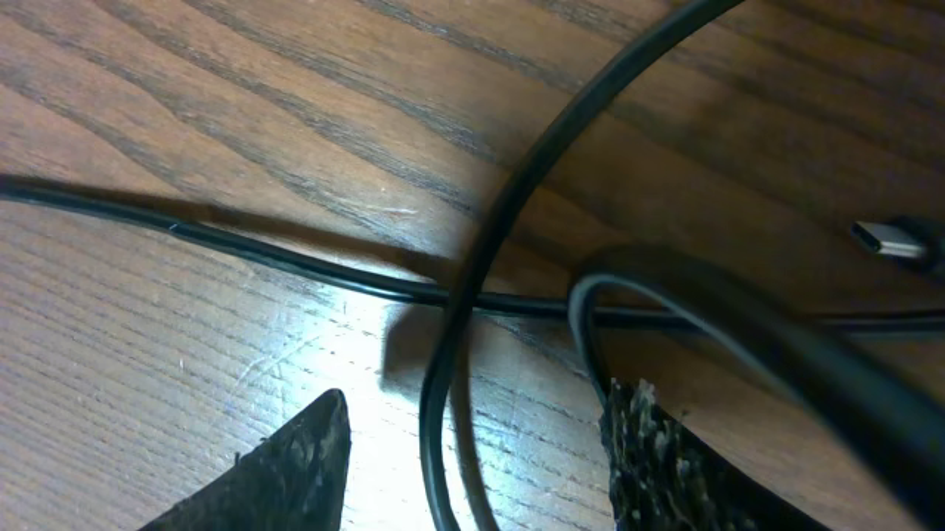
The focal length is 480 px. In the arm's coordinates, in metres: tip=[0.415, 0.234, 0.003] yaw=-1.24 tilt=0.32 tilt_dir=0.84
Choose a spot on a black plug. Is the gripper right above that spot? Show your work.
Black plug: pixel (907, 238)
Going straight down, the gripper lands at: (476, 412)
Gap right in the picture ~ 0.078 m
Gap up in the picture ~ 0.040 m
Picture right, in the arm's axes = (cos(yaw), sin(yaw)) = (cos(-1.24), sin(-1.24)) = (0.325, -0.946)
Picture up, in the arm's axes = (-sin(yaw), cos(yaw)) = (0.946, 0.325)
Move = gap right * picture right + gap up * picture up = 0.078 * (0.325, -0.946) + 0.040 * (0.946, 0.325) = (0.063, -0.061) m
New position = tip + move = (0.415, 0.234) + (0.063, -0.061) = (0.478, 0.173) m
Distance to move = sqrt(0.063**2 + (-0.061)**2) = 0.088 m
Lined up (within 0.02 m)? 0.088 >= 0.02, so no
